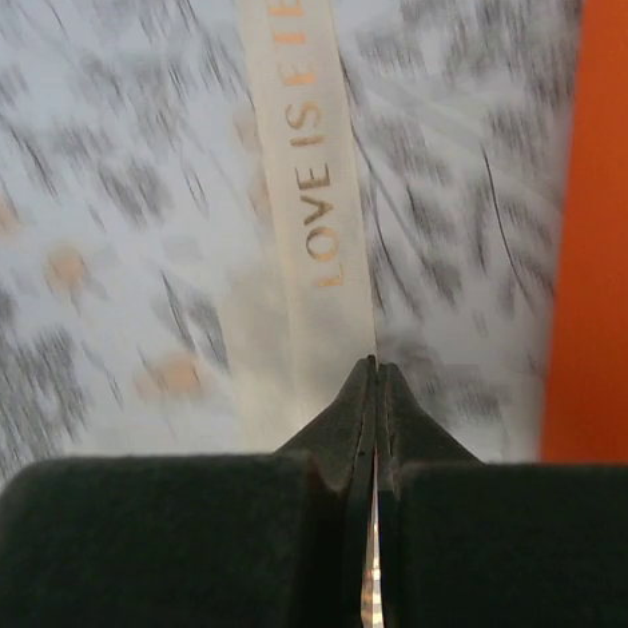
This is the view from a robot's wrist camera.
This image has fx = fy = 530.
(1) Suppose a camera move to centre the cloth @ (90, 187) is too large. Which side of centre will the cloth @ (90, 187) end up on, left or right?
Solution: right
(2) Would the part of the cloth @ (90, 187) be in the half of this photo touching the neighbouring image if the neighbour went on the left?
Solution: yes
